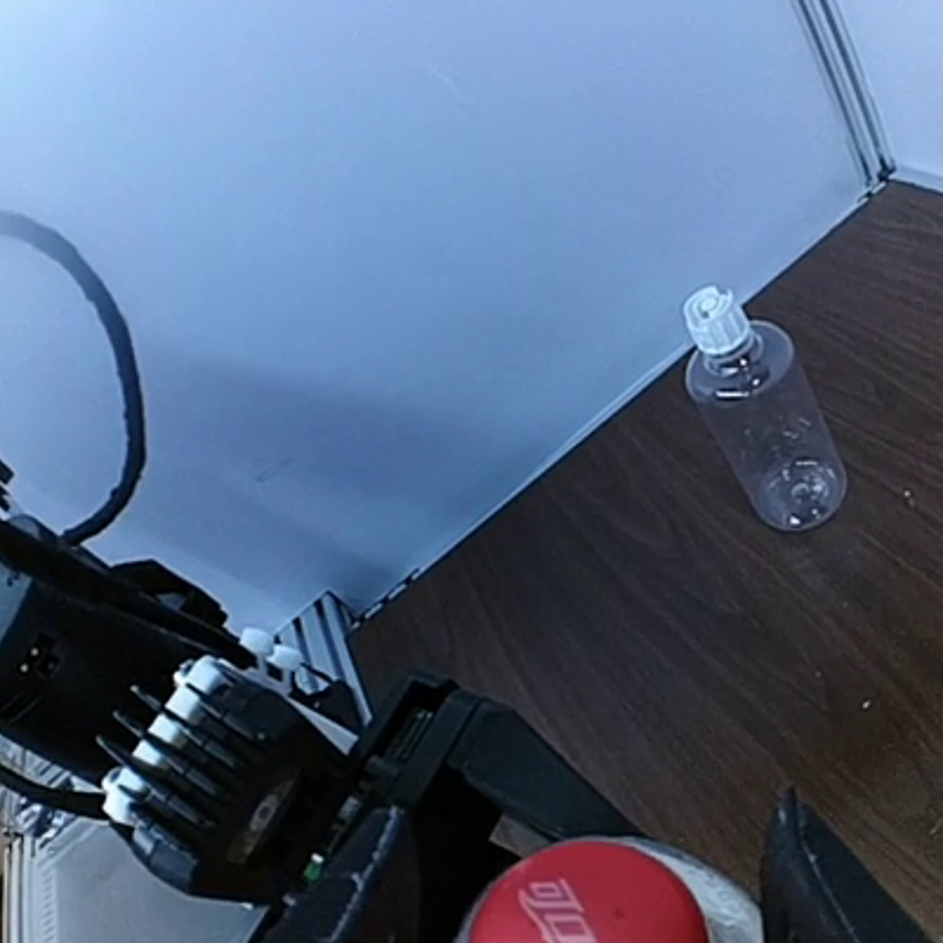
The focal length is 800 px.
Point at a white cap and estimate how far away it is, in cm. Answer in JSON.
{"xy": [715, 319], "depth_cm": 43.6}
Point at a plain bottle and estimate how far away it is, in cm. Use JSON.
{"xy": [746, 380], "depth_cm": 45.0}
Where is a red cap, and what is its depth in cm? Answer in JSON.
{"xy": [590, 915], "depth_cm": 7.8}
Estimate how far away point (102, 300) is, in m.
0.53
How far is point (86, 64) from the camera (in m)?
0.46
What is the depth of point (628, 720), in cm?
49.7
